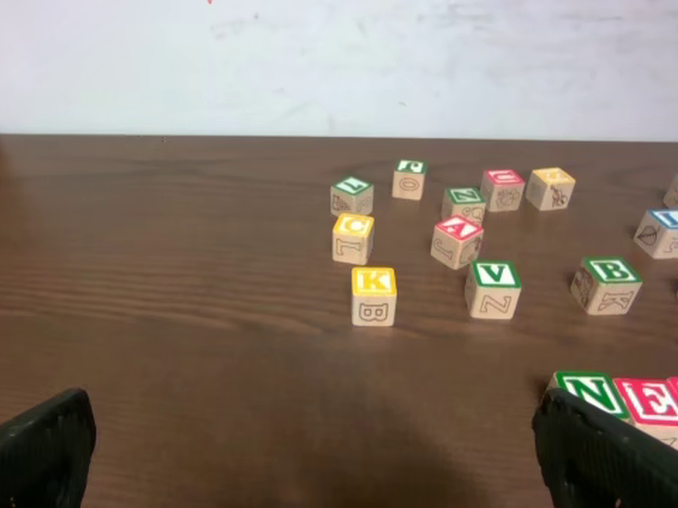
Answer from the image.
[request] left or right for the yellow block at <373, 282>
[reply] Right.
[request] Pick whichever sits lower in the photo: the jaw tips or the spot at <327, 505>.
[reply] The spot at <327, 505>.
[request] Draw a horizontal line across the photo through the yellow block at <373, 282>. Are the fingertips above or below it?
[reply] Below.
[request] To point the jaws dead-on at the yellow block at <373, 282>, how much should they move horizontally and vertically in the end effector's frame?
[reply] Right by 4.4 centimeters, down by 8.7 centimeters.
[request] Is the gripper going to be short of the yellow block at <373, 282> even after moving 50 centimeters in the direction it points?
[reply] No.
